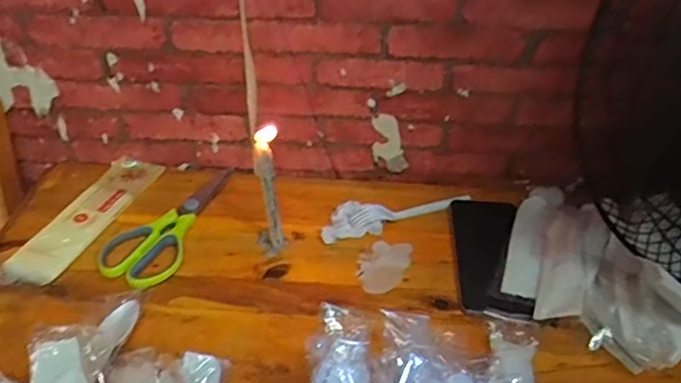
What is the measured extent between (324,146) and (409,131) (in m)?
0.10

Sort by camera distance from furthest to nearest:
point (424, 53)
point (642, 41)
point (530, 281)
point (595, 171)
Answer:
point (595, 171)
point (424, 53)
point (530, 281)
point (642, 41)

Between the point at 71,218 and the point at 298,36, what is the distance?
0.993 feet

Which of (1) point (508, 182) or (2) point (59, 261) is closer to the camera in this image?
(2) point (59, 261)

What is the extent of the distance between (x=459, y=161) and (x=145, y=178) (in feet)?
1.21

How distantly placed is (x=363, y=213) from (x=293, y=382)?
0.706 ft

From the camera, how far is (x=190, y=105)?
65.2 cm

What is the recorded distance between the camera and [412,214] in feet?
2.09

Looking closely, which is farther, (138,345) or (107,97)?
(107,97)

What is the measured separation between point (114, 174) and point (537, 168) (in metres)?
0.51

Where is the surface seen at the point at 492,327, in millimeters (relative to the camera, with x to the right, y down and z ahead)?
(135, 121, 510)

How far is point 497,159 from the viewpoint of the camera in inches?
26.18

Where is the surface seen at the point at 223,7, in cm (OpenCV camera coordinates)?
(-11.7, -18.5, 57.9)

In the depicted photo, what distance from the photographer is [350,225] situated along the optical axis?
0.62 metres

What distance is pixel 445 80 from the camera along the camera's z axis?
0.62 meters

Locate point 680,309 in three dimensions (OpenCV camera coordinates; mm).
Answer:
(289, 100, 489)

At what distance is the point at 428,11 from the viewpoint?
574 millimetres

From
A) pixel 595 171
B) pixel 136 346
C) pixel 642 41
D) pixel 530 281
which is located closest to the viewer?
pixel 642 41

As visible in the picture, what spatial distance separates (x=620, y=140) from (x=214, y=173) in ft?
1.48

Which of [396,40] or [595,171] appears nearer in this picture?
[396,40]

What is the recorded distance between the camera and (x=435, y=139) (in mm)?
658

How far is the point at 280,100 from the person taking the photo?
63.7 cm

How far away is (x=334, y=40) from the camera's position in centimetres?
59.6
